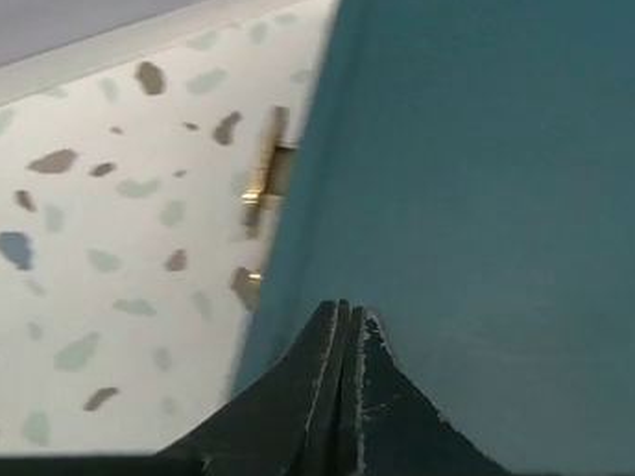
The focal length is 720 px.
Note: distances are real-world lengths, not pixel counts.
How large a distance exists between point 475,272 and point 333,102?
0.055 m

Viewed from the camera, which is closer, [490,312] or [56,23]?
[490,312]

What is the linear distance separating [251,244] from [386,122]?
0.165 metres

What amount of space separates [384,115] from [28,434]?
21.1cm

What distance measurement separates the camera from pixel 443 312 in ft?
0.542

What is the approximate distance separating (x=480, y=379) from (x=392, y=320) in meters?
0.024

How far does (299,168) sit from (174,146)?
0.188 m

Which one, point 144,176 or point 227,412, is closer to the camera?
point 227,412

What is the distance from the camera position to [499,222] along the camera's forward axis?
0.173 meters

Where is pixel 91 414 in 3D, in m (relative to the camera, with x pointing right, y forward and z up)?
(-0.091, 0.307, -0.072)

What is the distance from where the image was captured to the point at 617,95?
0.605 ft

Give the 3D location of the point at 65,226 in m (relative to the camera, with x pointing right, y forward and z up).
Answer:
(-0.112, 0.334, 0.006)

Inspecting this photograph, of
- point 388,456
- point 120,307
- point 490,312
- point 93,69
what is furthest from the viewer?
point 93,69

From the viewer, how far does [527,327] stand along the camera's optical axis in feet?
0.542

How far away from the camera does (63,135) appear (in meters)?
0.350

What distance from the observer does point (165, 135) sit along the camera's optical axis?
0.352 metres

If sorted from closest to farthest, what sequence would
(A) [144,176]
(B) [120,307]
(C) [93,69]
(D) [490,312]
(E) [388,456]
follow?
(E) [388,456], (D) [490,312], (B) [120,307], (A) [144,176], (C) [93,69]

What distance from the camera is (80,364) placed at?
0.314 m

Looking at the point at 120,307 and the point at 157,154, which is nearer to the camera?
the point at 120,307

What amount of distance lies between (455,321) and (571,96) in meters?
0.070

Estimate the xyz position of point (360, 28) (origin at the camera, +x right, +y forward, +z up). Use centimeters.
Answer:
(1.2, 18.8, 5.5)

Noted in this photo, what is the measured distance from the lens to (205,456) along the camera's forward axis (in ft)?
0.251

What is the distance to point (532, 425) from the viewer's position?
158 millimetres
